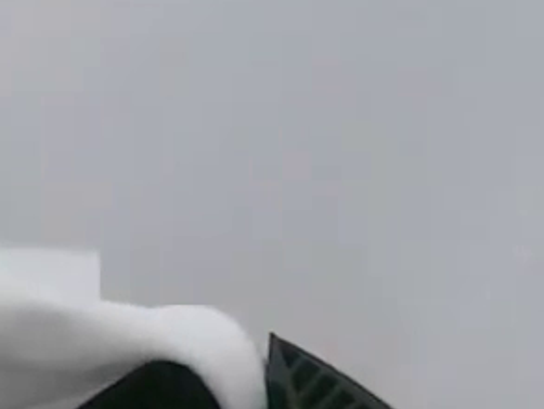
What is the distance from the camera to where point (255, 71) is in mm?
613

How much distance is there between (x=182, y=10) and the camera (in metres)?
0.587

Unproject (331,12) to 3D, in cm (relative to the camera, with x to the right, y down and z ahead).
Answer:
(4.2, -13.7, 59.2)

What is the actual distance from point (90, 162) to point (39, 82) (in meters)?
0.066

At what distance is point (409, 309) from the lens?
25.11 inches

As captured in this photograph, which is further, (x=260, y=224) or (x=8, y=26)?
(x=260, y=224)

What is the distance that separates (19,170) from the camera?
0.582 m

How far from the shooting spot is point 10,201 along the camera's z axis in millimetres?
587

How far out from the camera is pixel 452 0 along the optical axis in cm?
57.4

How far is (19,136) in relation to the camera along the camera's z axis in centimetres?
57.5

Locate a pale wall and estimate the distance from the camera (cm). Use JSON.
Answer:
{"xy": [466, 38], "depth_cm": 57.9}

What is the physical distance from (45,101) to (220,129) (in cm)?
12.6

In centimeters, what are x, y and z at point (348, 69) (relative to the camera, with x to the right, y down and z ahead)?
(5.5, -9.7, 60.0)

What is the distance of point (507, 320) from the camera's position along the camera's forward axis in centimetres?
61.8

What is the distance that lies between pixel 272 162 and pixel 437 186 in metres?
0.125

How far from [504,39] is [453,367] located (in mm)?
247
